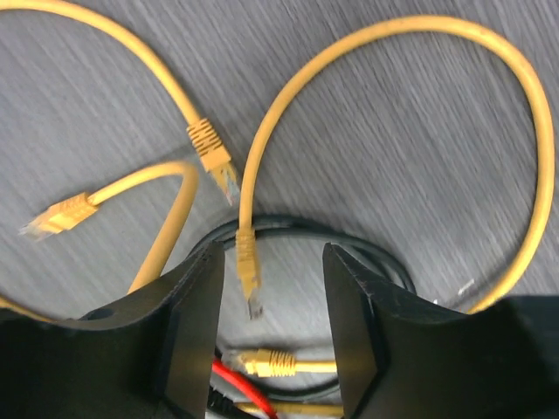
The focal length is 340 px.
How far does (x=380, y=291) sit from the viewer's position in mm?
92

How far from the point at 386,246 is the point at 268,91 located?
98mm

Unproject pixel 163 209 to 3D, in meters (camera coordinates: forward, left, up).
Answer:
(0.182, 0.062, 0.001)

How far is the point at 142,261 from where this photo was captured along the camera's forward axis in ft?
0.632

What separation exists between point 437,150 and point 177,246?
0.141 meters

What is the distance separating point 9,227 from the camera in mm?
194

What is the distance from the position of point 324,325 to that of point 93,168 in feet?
0.498

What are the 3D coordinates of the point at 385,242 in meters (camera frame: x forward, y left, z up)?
(0.177, -0.054, -0.016)

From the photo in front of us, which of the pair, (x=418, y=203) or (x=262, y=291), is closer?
(x=418, y=203)

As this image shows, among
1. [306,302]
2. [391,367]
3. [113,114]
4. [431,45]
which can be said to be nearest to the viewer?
[391,367]

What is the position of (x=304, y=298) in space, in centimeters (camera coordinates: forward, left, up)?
(19.1, -1.3, -4.9)

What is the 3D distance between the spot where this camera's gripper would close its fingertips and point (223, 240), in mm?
43

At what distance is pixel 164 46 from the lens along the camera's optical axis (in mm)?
158

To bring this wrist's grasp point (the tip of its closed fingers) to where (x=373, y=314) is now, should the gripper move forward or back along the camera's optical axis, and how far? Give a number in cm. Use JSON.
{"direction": "back", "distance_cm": 7.2}

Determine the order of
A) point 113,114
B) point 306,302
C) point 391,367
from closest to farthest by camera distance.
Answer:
point 391,367
point 113,114
point 306,302

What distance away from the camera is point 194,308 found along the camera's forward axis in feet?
0.318

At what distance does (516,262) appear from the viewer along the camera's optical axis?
0.556 ft

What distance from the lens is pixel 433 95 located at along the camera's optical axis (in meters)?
0.155

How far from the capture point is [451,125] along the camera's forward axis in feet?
0.517

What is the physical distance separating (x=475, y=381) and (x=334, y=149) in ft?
0.439

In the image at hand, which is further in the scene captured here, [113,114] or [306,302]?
[306,302]

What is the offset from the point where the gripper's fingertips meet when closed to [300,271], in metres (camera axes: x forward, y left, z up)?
(0.037, -0.014, -0.014)

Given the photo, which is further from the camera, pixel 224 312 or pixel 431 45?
pixel 224 312

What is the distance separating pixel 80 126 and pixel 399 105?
15.7 cm

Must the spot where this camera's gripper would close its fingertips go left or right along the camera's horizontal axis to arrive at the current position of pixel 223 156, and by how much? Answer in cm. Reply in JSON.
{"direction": "left", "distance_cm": 2.4}

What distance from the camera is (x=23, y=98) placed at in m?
0.171

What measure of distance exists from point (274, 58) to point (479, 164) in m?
0.108
